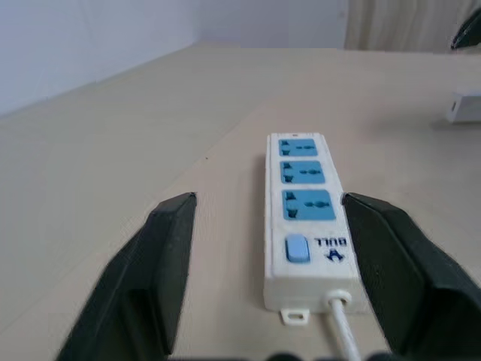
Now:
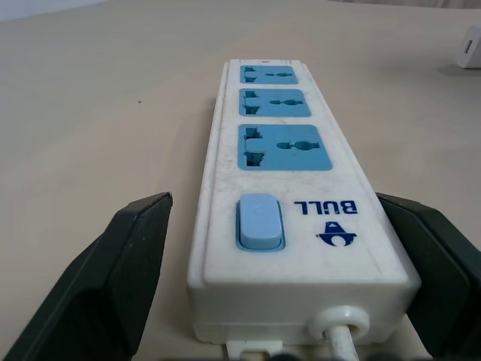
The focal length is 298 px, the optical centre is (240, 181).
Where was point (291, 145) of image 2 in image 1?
[313, 204]
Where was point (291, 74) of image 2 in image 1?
[313, 146]
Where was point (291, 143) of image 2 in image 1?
[313, 202]
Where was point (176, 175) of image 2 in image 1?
[238, 214]
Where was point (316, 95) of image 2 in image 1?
[327, 163]
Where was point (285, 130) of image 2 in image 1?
[307, 191]
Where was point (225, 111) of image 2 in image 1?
[270, 177]
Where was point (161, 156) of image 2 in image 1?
[227, 201]
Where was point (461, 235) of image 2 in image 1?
on the gripper
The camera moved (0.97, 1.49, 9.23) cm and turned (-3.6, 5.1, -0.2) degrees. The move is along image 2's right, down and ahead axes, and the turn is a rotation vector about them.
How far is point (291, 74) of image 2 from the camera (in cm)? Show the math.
Same point in image 1: (313, 146)
Lens distortion: small
Corrected for the turn = (313, 146) rotated by (3.6, -5.1, 0.2) degrees = (286, 128)
Shift in y = 128 - 74 = 54 px
Pixels from centre = 128 - 181 = -53 px
Depth = (focal length · move down - pixels from centre · move ahead) / shift = (298 · 1.49 - (-53) · 9.23) / 54 = (444.02 - (-489.19)) / 54 = 933.21 / 54 = 17.3 cm
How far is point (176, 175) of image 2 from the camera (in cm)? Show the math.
Same point in image 1: (238, 214)
Lens distortion: small
Corrected for the turn = (238, 214) rotated by (3.6, -5.1, 0.2) degrees = (211, 195)
Shift in x = 211 - 176 = 35 px
Pixels from centre = 211 - 240 = -29 px
Depth = (focal length · move right - pixels from centre · move ahead) / shift = (298 · 0.97 - (-29) · 9.23) / 35 = (289.06 - (-267.67)) / 35 = 556.73 / 35 = 15.9 cm
